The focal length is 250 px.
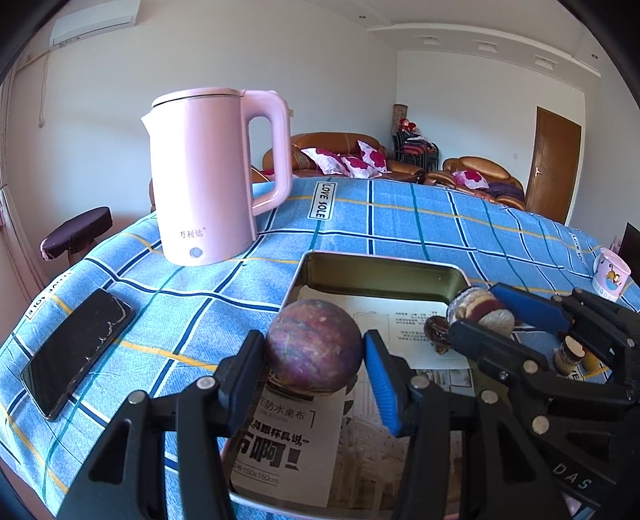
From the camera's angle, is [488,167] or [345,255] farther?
[488,167]

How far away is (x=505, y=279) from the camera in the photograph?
0.861ft

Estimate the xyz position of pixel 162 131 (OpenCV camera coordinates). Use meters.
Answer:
(-0.168, -0.159, 0.201)

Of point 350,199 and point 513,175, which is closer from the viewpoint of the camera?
point 350,199

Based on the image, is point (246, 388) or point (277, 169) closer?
point (246, 388)

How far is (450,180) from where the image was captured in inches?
108.68

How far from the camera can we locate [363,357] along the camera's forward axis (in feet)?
0.36

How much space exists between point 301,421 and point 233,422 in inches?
3.15

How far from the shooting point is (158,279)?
0.822ft

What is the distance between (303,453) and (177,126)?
312 mm

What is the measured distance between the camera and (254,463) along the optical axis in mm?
101

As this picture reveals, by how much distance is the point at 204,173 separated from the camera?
0.24 metres

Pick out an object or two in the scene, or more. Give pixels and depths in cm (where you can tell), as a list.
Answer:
- small dark fruit (439, 333): 16.4 cm
- pink kettle (208, 177): 24.4 cm
- black phone (75, 351)
- mug (611, 275)
- paper-lined metal tray (380, 262): 21.4 cm
- round purple passion fruit (314, 345): 10.0 cm

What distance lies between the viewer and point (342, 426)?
0.13 m

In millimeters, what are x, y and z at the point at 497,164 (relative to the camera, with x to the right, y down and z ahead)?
(2820, -1669, 2676)

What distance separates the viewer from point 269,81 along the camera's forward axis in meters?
1.93

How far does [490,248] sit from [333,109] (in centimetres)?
316.0

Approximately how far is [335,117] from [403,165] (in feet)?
3.85
